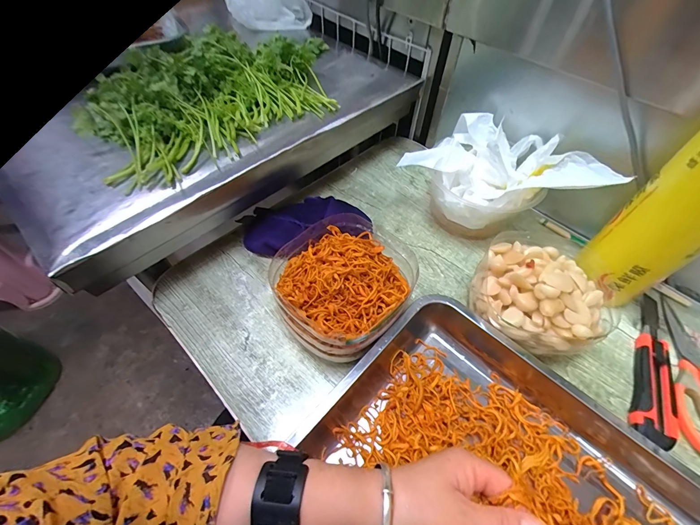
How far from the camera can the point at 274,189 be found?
0.476 m

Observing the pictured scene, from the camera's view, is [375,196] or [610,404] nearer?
[610,404]

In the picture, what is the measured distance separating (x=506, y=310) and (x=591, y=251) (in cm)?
16.7

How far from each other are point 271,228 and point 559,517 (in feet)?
1.490

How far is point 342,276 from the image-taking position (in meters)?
0.342

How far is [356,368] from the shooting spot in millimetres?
341

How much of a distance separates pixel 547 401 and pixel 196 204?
465 millimetres

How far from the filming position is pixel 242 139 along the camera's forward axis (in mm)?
432

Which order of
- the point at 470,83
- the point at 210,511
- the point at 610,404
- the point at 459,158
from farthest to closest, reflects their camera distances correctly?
the point at 470,83, the point at 459,158, the point at 610,404, the point at 210,511

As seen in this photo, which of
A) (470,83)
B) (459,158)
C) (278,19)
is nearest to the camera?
(459,158)

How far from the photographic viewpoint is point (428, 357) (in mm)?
392

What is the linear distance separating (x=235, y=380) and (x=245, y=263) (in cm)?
16.8

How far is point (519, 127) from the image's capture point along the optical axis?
19.56 inches

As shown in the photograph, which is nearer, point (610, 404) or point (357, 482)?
point (357, 482)

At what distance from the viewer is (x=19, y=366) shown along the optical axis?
0.805m

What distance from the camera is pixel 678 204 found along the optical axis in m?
0.332

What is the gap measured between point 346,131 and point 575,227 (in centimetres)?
40.7

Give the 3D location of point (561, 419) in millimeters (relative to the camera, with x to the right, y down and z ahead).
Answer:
(230, 170, 352)

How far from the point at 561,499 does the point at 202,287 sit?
0.465 metres

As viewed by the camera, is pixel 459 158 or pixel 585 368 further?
pixel 459 158

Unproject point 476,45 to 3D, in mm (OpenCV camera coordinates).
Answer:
(178, -307, 458)

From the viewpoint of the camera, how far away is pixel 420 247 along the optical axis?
1.629 ft

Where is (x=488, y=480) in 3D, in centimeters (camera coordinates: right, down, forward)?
(10.4, 16.5, 24.5)
